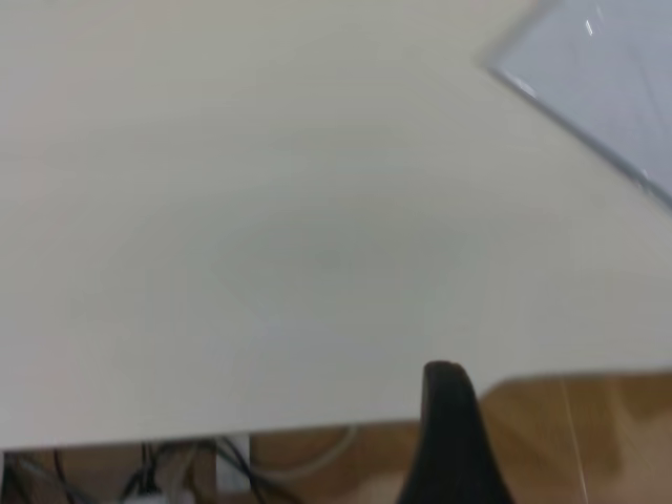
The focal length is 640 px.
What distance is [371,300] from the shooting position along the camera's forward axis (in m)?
0.460

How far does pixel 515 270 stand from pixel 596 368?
0.284ft

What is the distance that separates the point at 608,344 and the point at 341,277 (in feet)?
0.629

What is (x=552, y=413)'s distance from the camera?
1134mm

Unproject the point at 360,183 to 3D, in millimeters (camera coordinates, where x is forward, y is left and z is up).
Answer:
(499, -14, 60)

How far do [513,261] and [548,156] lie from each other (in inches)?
3.84

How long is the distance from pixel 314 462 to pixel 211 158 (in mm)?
725

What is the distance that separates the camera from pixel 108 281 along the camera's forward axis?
1.514ft

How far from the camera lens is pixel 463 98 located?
20.89 inches

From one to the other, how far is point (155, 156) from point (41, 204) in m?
0.090

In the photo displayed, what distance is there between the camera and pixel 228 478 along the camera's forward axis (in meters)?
1.078

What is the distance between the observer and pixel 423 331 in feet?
1.483

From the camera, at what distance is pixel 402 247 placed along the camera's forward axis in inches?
18.83

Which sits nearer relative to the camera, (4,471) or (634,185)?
(634,185)

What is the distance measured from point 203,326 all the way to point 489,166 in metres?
0.251

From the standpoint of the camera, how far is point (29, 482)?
1.092m

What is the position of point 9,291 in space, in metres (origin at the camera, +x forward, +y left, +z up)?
(0.458, 0.235, -0.022)

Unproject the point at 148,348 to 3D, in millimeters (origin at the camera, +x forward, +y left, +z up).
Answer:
(444, 134, -61)

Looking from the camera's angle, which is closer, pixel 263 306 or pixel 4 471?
pixel 263 306

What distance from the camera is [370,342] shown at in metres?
0.448
